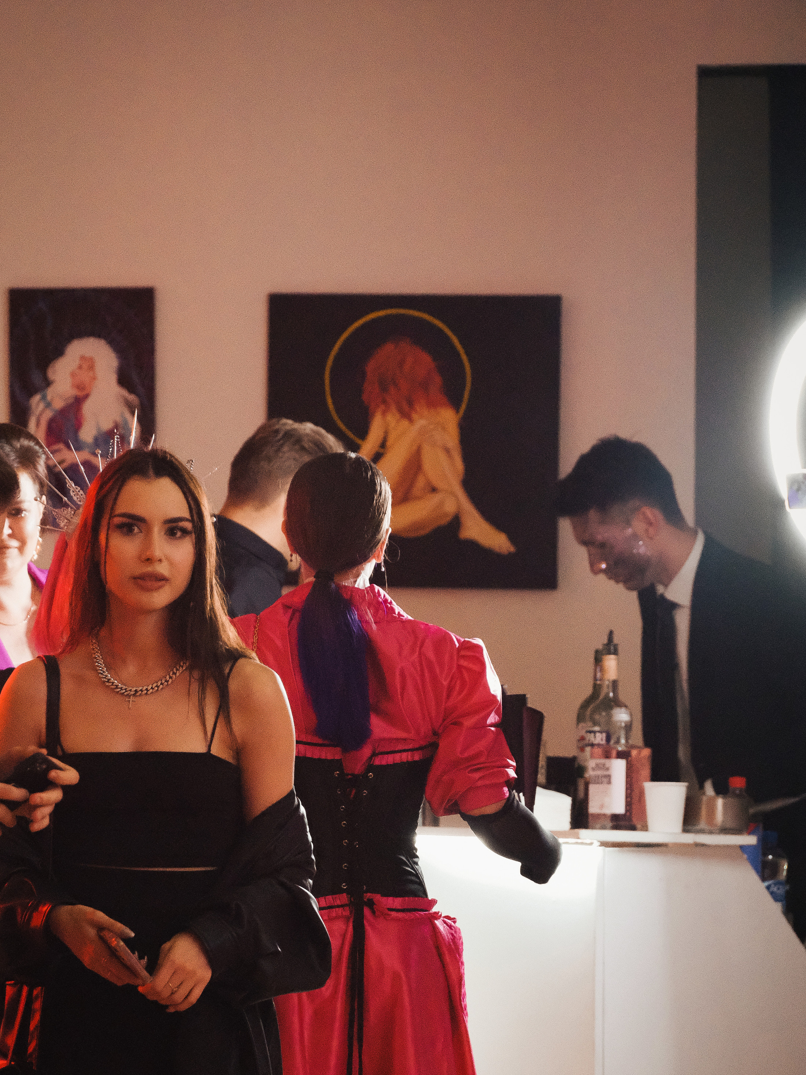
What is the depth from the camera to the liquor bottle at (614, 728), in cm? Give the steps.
Opposite edges: (610, 631), (618, 829)
Physical size parallel to the image plane ≈ 36.3 cm
Size in the image = √((618 − 610)² + (829 − 631)²) = 198 px
Focal length ≈ 8240 px
Depth = focal length × physical size ÷ size in the image = 8240 × 36.3 ÷ 198 = 1510.7 cm
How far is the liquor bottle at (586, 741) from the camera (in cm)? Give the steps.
Opposite edges: (594, 654), (587, 822)
Physical size parallel to the image plane ≈ 30.9 cm
Size in the image = √((594 − 587)² + (822 − 654)²) = 168 px
Depth = focal length × physical size ÷ size in the image = 8240 × 30.9 ÷ 168 = 1515.6 cm
